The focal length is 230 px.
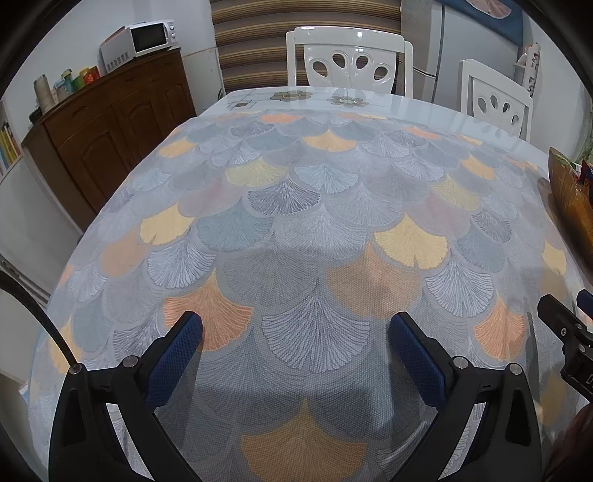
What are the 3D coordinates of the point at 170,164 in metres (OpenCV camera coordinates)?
(-0.142, -0.096, 0.220)

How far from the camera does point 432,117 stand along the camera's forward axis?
0.315m

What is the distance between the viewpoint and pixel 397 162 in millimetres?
196

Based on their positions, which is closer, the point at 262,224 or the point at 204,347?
the point at 204,347

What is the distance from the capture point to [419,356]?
0.245 feet

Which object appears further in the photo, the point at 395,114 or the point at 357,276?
the point at 395,114

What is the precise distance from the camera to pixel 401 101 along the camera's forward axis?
36.4 cm

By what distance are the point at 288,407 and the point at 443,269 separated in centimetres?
12.2

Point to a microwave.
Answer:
[148, 39]

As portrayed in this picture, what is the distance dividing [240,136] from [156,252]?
0.548 ft

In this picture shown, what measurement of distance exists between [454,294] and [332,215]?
0.325 ft

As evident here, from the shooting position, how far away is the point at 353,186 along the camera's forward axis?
0.175m

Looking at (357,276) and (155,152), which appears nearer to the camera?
(357,276)

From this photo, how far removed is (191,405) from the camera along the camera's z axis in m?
0.085

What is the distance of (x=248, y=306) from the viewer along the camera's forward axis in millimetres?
119

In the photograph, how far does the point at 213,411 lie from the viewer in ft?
0.276

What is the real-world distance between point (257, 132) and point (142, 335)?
0.237 metres

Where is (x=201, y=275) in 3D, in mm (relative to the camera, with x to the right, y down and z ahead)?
(-57, 17, 131)

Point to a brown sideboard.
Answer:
(111, 126)
